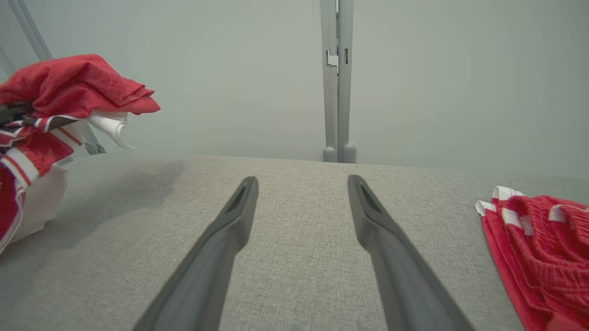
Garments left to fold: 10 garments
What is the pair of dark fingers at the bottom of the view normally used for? They are normally used for gripping and picking things up.
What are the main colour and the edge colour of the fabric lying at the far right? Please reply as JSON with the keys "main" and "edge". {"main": "red", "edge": "white"}
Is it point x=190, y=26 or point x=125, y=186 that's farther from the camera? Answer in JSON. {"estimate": "point x=190, y=26"}
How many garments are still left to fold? 10 garments
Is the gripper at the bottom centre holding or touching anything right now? No, its two fingers are open with nothing between them.
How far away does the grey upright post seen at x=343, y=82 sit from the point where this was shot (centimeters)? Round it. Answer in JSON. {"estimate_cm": 58}
